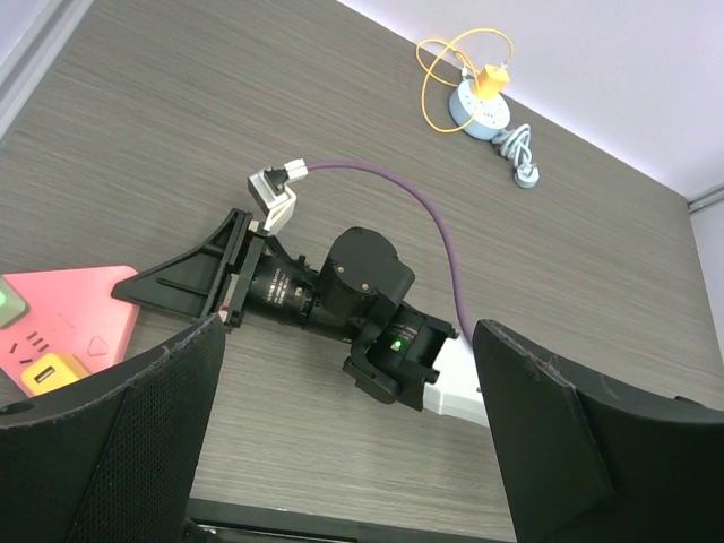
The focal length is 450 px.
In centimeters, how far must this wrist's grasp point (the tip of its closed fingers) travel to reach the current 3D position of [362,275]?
18.0

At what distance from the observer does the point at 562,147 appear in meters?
0.82

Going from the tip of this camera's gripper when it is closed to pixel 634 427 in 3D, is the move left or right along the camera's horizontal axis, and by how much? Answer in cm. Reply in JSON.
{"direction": "right", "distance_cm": 4.4}

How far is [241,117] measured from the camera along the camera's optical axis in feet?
1.74

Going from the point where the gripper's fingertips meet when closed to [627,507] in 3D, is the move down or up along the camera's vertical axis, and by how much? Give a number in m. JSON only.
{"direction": "down", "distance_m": 0.019}

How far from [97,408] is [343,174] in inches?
20.22

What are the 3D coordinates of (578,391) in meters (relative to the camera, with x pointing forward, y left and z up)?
(0.086, -0.042, -0.023)

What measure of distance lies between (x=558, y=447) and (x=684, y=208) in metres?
1.09

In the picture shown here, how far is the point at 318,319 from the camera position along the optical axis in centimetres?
38.6

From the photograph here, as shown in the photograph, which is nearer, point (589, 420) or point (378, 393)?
point (589, 420)

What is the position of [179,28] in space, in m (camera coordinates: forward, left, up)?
(0.537, 0.225, 0.300)

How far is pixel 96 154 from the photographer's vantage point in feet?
1.44

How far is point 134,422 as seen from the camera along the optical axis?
0.09m

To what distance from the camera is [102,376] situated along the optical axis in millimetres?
94

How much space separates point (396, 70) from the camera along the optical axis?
0.69m

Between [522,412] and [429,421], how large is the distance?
16.10 inches

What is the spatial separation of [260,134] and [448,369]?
355 millimetres

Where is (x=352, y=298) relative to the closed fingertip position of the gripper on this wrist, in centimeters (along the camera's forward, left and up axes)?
(18.3, 0.5, 0.0)

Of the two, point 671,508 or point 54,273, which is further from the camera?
point 54,273

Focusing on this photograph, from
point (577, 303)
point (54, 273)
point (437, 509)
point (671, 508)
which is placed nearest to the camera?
point (671, 508)

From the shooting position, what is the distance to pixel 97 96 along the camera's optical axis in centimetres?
46.0

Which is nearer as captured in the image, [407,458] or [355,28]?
[407,458]

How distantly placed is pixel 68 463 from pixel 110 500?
1.6 cm

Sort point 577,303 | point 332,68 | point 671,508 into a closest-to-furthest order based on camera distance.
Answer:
point 671,508
point 332,68
point 577,303

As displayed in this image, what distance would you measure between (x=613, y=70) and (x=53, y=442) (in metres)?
0.89

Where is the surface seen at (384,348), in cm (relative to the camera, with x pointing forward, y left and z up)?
(38.1, -1.8, -6.4)

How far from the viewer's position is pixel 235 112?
1.734 feet
